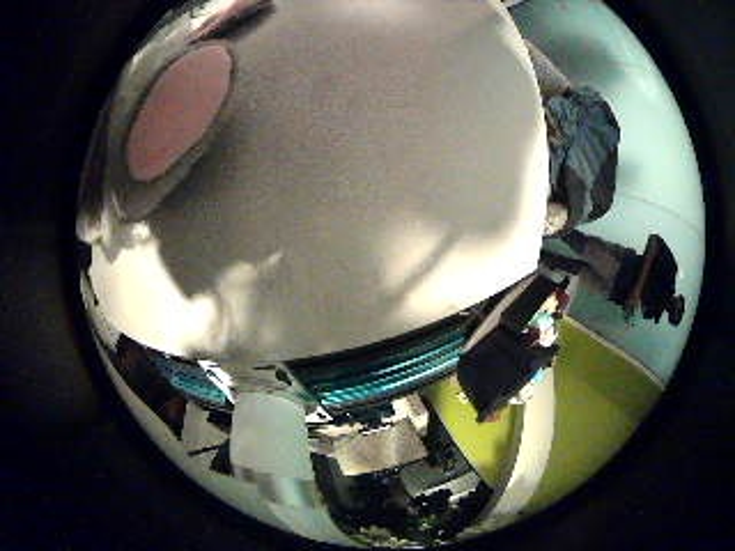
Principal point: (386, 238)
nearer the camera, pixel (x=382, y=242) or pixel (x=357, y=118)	Pixel (x=357, y=118).
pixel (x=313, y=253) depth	87 mm.
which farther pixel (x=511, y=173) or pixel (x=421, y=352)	Pixel (x=421, y=352).
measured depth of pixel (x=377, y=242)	98 mm.
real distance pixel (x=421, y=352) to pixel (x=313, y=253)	205 mm.
